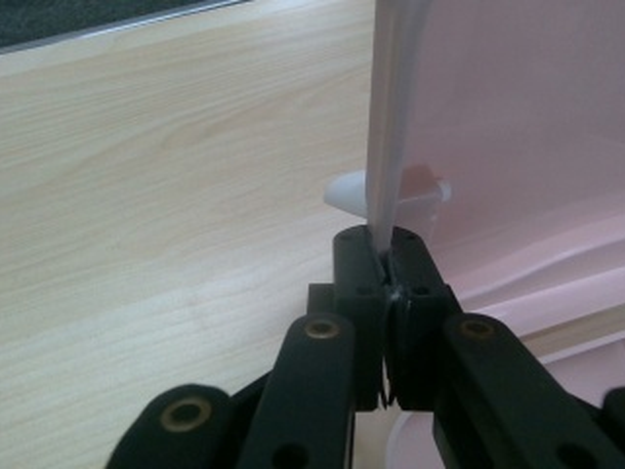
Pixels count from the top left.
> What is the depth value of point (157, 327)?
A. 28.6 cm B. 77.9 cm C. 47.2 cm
A. 28.6 cm
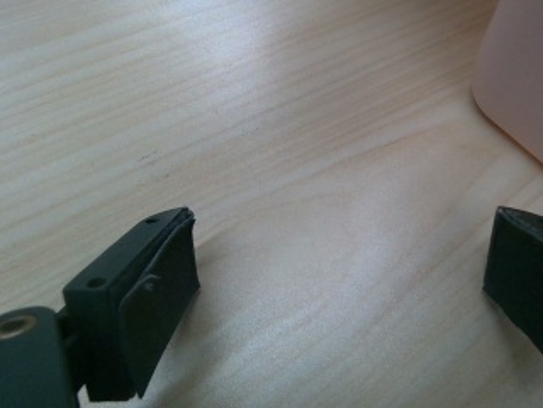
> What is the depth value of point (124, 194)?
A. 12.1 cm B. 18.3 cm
A. 12.1 cm
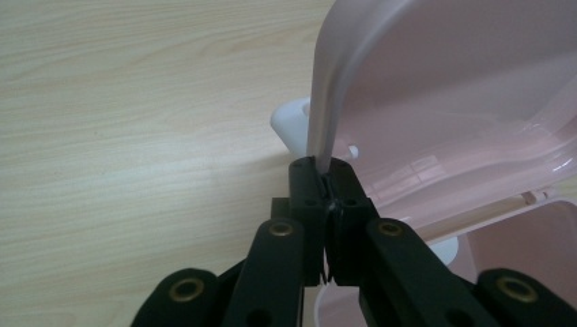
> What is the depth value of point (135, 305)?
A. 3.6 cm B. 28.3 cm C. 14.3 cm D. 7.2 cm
B. 28.3 cm
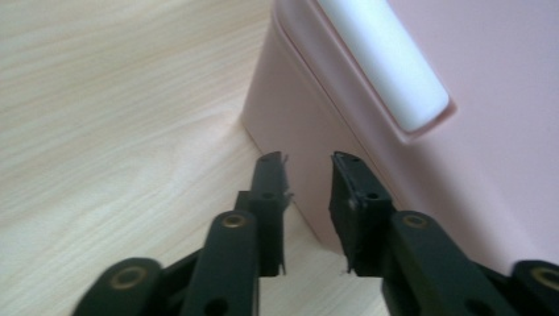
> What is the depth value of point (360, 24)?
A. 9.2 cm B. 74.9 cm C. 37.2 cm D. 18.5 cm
A. 9.2 cm
